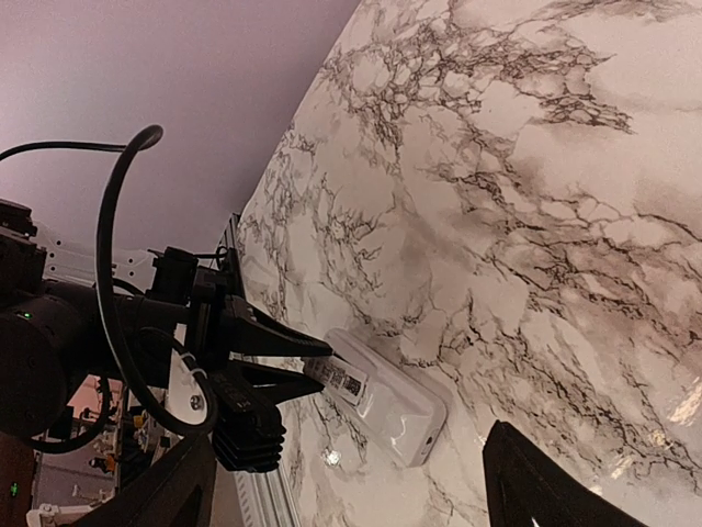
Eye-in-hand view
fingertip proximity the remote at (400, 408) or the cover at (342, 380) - The remote
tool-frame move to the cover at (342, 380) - 0.2 cm left, 10.0 cm down, 13.0 cm forward
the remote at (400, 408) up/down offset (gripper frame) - 8.4 cm down
